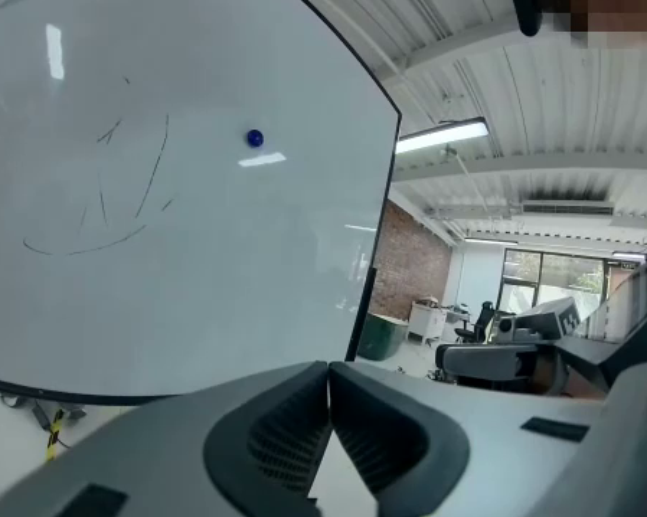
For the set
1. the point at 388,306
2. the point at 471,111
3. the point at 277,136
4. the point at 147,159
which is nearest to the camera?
the point at 147,159

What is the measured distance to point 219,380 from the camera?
390 mm

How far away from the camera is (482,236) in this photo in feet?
14.967

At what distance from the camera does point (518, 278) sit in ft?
14.007

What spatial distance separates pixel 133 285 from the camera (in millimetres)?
267

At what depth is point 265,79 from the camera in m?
0.353

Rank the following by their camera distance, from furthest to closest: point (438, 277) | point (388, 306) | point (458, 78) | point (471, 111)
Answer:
point (438, 277) > point (388, 306) > point (471, 111) > point (458, 78)

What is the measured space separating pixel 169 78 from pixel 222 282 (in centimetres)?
35.9

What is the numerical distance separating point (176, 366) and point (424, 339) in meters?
4.899

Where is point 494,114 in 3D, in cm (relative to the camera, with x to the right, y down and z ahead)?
(182.4, -152.4, 167.3)

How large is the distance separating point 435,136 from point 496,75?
83.1 centimetres

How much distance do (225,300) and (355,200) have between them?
1.406ft

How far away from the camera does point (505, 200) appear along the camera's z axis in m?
3.232

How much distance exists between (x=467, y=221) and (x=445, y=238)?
0.659m

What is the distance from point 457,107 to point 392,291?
126.58 inches

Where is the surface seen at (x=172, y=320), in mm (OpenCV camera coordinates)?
(-252, 105, 317)

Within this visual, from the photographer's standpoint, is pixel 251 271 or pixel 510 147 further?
pixel 510 147

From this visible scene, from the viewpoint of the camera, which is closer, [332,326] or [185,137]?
[185,137]

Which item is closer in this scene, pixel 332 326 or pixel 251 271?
pixel 251 271

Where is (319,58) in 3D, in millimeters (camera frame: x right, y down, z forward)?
(-13, -507, 429)

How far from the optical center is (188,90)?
0.264 m

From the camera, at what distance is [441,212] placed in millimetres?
4243

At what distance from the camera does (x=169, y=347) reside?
31.5cm
